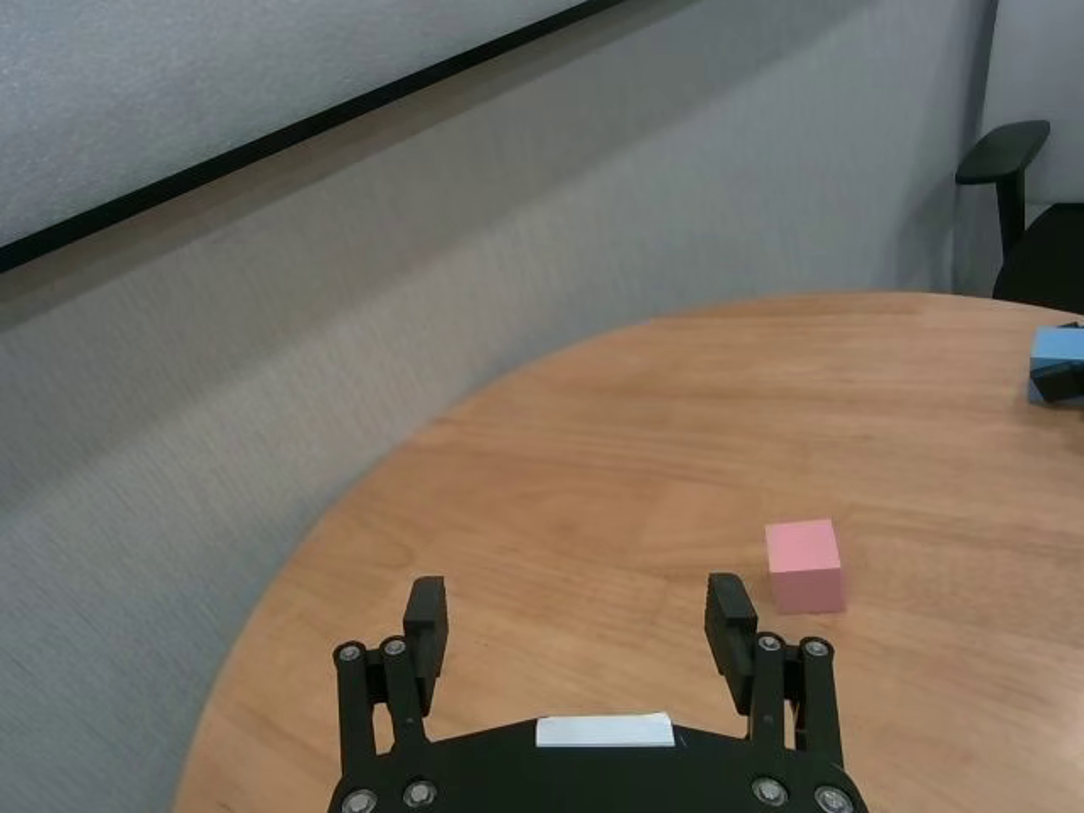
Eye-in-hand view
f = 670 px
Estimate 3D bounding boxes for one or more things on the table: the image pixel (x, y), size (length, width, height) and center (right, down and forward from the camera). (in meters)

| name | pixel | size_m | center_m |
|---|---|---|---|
| pink cube | [805, 564] | [0.030, 0.028, 0.031] | [0.123, 0.078, 0.309] |

